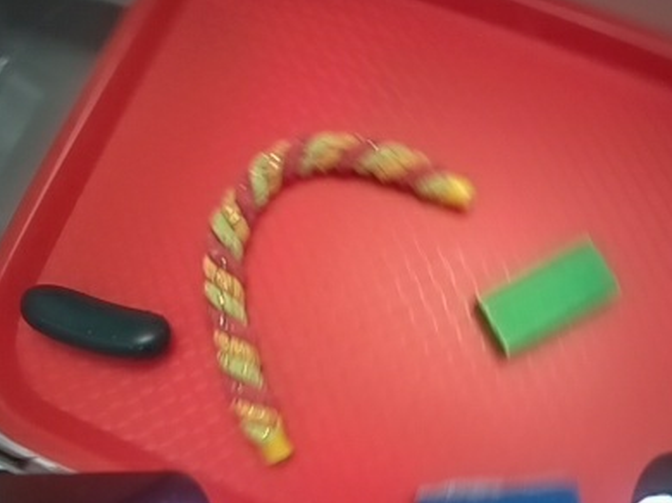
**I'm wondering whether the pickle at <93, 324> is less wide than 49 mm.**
yes

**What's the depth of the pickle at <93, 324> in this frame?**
~254 mm

